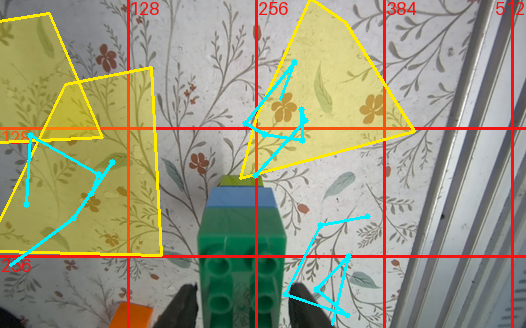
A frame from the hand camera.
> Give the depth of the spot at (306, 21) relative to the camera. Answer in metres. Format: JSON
{"answer_m": 0.140}
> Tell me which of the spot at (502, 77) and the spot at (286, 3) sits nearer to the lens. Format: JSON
{"answer": "spot at (286, 3)"}
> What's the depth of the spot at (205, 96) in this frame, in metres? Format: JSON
{"answer_m": 0.147}
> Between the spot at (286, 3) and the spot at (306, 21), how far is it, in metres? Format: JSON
{"answer_m": 0.015}
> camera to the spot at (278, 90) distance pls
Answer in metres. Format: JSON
{"answer_m": 0.151}
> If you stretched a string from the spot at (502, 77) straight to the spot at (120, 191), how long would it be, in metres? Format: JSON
{"answer_m": 0.280}
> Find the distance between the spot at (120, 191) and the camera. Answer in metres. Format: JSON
{"answer_m": 0.162}
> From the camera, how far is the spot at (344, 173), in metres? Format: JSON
{"answer_m": 0.172}
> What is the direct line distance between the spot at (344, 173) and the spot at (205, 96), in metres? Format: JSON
{"answer_m": 0.116}
